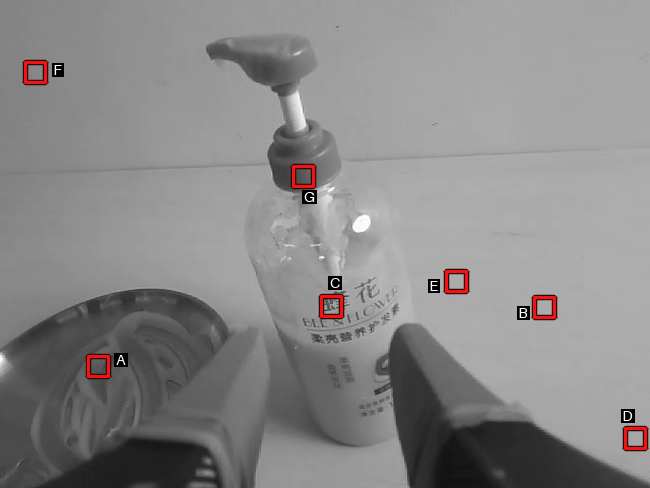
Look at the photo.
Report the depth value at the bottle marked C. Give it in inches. Around 10.0 inches
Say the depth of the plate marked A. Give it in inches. Around 16.6 inches
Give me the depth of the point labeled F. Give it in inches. Around 25.2 inches
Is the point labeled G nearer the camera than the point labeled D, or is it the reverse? The point labeled G
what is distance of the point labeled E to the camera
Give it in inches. Around 17.1 inches
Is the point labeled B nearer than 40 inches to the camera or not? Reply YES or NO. YES
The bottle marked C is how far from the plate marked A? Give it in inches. Around 10.6 inches
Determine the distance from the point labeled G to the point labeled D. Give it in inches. Around 10.3 inches
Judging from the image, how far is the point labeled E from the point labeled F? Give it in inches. Around 22.6 inches
